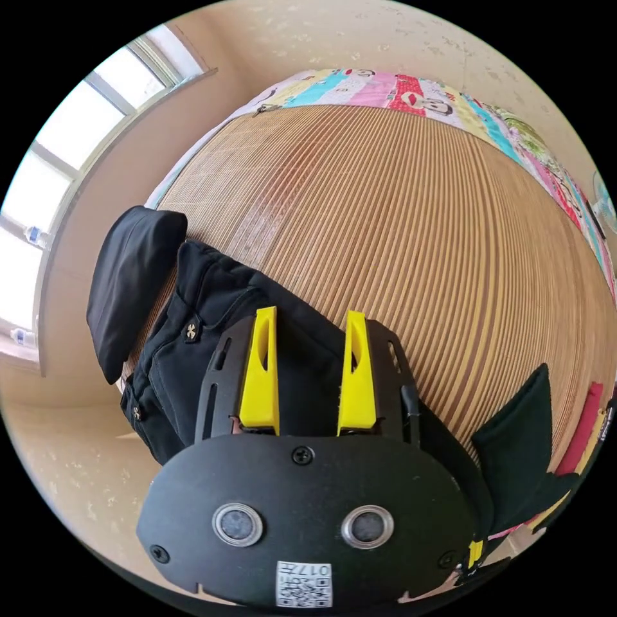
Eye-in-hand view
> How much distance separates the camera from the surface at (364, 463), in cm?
4.3 cm
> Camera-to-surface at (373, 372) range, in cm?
8.0 cm
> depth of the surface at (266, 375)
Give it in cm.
7.8 cm
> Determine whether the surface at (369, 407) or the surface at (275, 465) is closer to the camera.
the surface at (275, 465)
